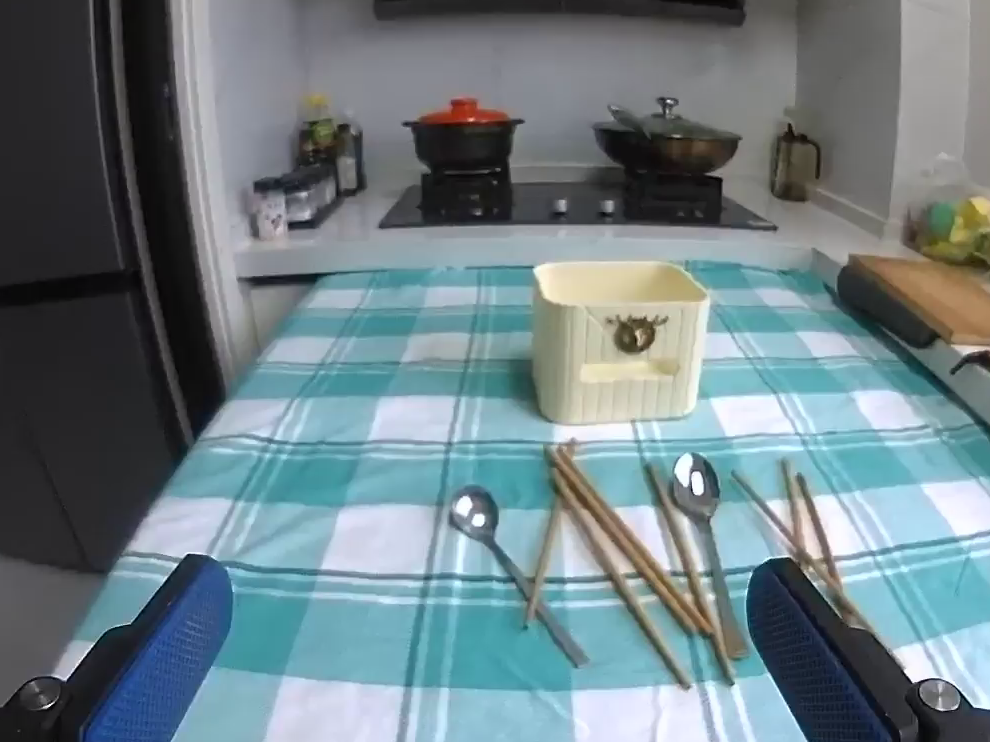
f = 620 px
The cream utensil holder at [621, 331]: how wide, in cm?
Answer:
My estimate is 16.7 centimetres.
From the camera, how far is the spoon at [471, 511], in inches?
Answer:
Estimated at 18.4 inches.
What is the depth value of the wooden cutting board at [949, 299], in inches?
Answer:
27.3 inches.
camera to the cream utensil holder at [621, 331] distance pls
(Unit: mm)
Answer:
Around 557 millimetres.
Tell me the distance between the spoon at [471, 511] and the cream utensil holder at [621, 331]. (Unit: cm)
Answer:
Roughly 21.8 centimetres.
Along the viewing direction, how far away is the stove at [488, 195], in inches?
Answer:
48.0 inches.
